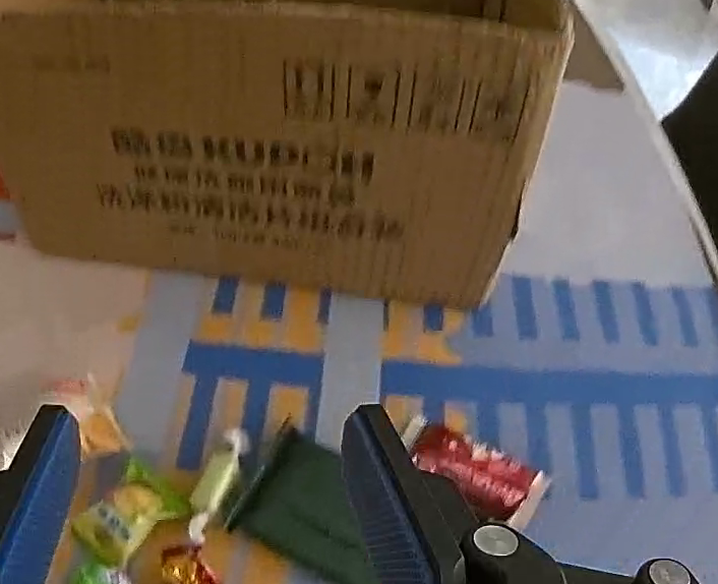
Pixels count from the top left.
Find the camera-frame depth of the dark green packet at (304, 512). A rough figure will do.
22 centimetres

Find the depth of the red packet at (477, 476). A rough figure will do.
23 centimetres

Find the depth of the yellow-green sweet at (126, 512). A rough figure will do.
21 centimetres

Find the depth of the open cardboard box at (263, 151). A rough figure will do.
23 centimetres

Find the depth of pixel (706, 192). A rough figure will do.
71 centimetres

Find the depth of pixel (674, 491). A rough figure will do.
25 centimetres

